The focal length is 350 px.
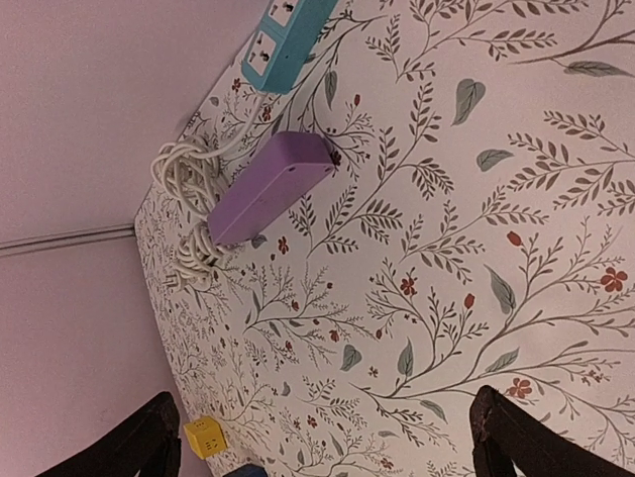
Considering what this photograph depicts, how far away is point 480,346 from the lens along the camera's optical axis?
0.200 metres

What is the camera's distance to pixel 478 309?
0.652 feet

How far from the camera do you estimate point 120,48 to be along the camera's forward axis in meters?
0.275

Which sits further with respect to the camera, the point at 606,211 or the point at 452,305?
the point at 452,305

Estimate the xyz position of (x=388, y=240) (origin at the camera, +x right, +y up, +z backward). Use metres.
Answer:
(0.051, -0.001, -0.245)

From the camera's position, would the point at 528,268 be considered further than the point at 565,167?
Yes

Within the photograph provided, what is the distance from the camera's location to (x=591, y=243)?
142mm

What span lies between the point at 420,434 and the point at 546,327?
14.1 centimetres

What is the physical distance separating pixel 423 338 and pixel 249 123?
258 mm

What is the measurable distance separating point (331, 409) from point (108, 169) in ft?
1.675

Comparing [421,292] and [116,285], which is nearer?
[421,292]

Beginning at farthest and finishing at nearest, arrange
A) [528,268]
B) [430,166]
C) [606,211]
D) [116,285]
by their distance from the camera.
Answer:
[116,285], [430,166], [528,268], [606,211]

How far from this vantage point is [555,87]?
0.468 ft

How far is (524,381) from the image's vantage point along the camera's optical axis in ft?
0.581

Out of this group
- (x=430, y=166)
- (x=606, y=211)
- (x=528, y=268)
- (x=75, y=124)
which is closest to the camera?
(x=606, y=211)

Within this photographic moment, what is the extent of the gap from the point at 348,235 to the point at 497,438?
0.677 feet

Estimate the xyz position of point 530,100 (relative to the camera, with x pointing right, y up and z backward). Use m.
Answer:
(0.118, 0.076, -0.155)

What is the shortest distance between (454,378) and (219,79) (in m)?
0.410

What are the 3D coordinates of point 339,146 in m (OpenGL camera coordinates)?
(0.017, 0.073, -0.265)

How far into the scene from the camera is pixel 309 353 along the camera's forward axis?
13.08 inches

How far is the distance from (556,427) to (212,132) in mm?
464

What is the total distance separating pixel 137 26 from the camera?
0.258m

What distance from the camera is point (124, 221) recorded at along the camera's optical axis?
0.796 metres
